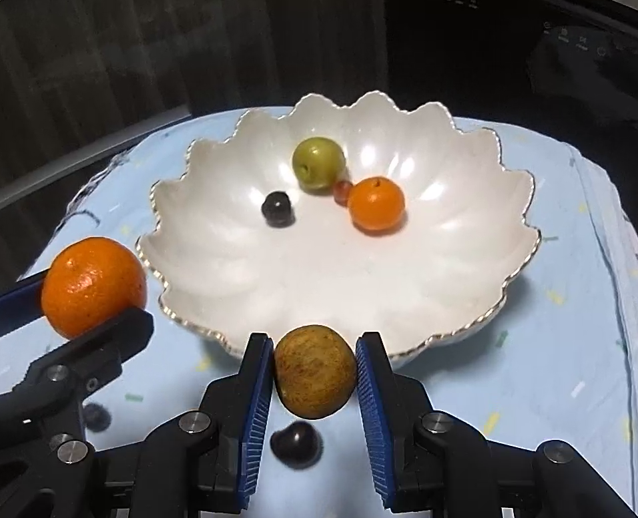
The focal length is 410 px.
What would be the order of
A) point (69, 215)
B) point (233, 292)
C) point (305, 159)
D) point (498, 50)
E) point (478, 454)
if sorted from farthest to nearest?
point (498, 50) > point (69, 215) > point (305, 159) > point (233, 292) > point (478, 454)

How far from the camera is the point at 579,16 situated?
0.338m

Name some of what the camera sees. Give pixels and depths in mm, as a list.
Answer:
- small brownish-yellow round fruit (315, 371): 110 mm

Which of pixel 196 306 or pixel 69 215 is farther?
pixel 69 215

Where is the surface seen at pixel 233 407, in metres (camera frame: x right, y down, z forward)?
(-0.019, 0.033, 0.087)

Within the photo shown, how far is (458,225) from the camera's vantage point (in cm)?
31.6

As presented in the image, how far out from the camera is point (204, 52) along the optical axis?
617 mm

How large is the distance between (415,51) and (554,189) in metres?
0.444

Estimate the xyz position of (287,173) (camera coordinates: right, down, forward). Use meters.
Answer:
(-0.029, -0.080, 0.381)

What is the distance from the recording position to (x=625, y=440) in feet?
0.599

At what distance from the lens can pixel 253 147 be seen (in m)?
0.371

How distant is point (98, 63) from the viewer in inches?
21.19

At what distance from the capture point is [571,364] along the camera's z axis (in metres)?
0.230

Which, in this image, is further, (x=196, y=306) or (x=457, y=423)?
(x=196, y=306)

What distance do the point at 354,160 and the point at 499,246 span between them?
0.556 ft

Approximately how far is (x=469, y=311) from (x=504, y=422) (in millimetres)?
73

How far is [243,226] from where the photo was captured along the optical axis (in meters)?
0.352

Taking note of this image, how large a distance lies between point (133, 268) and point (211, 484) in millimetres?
98
